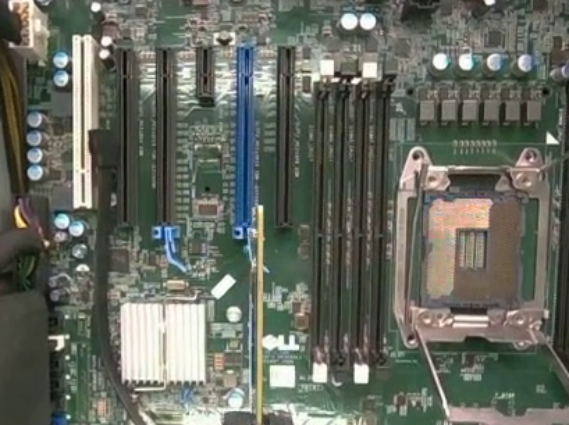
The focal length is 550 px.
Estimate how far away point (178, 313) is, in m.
0.284
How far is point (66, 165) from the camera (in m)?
0.289
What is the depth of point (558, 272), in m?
0.276
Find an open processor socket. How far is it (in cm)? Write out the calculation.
Pixel: (470, 239)
Edge pixels: (394, 305), (545, 278)
Apparent span = √((545 − 394)² + (305 − 278)²) = 153 px
Real span ≈ 7.7 cm
Distance = focal length × real span / apparent span = 550 × 7.7 / 153 = 27.7 cm
